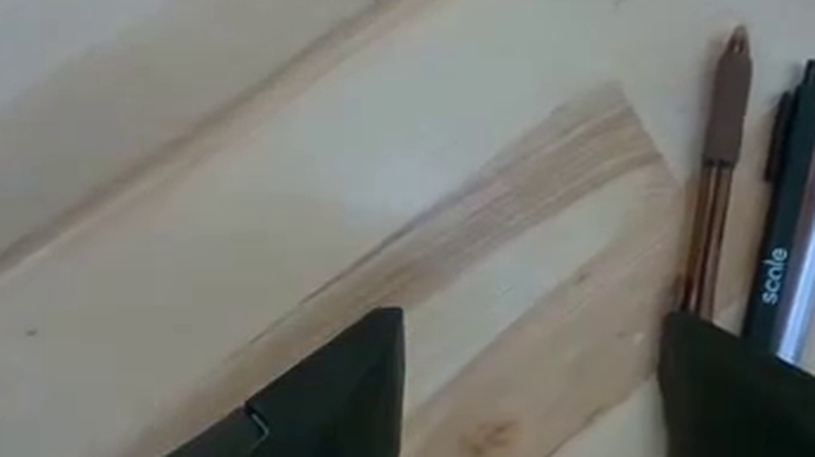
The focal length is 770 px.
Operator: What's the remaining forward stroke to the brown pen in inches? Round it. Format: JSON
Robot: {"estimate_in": 5}
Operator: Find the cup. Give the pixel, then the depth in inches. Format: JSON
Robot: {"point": null, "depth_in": null}
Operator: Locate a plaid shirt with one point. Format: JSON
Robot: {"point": null}
